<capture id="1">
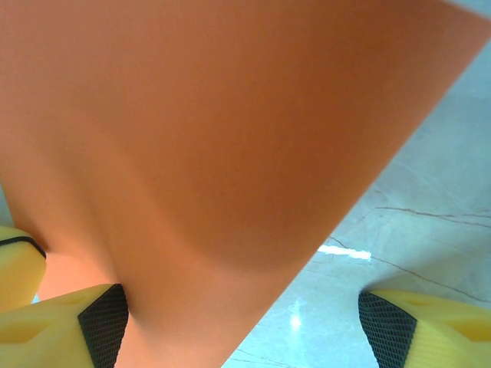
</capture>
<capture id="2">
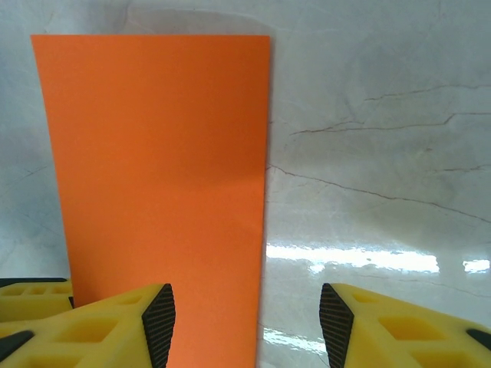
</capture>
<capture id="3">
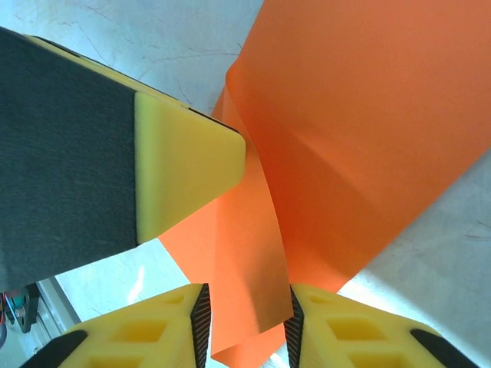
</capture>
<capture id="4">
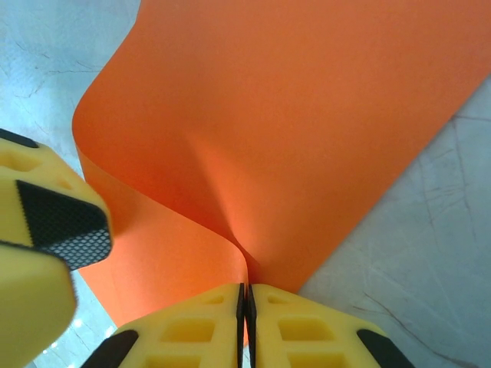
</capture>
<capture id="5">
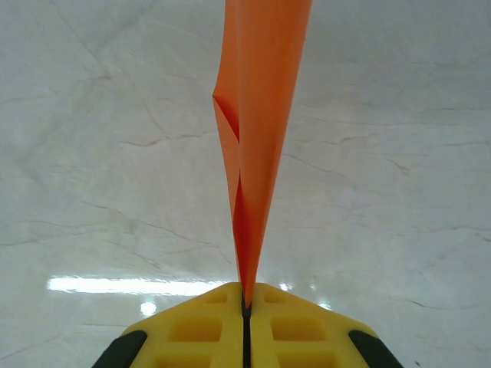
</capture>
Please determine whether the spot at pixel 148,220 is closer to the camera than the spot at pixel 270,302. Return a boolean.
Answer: false
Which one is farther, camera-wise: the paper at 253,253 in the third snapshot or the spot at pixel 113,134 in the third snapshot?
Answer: paper at 253,253 in the third snapshot
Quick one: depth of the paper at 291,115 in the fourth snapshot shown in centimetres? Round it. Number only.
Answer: 7
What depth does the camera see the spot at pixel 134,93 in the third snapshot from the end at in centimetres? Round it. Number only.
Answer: 6
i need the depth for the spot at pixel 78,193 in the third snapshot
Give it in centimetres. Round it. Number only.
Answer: 7
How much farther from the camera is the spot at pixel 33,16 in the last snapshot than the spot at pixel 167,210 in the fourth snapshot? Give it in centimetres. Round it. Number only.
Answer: 9
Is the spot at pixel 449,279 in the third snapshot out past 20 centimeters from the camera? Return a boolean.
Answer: false
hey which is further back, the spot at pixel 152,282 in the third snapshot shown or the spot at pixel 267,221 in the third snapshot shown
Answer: spot at pixel 152,282 in the third snapshot shown
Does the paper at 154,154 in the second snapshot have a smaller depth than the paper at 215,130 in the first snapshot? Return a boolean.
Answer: false
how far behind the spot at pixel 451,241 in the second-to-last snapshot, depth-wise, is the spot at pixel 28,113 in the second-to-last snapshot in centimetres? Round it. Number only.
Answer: 10
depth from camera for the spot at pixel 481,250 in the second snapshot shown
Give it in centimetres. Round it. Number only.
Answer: 10
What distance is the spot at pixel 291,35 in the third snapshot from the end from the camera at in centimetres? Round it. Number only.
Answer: 11
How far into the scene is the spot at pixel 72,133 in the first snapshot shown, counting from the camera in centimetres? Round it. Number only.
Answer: 7
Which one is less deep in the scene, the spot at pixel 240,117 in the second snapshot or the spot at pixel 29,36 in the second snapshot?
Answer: spot at pixel 240,117 in the second snapshot
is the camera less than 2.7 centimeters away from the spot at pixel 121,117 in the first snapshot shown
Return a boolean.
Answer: false
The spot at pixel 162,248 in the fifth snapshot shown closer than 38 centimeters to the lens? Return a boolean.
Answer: true
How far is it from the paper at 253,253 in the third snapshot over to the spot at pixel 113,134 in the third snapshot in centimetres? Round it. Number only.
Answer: 6
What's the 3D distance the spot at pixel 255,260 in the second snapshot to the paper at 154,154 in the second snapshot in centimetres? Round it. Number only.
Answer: 6
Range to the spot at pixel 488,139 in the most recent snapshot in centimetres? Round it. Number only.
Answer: 23
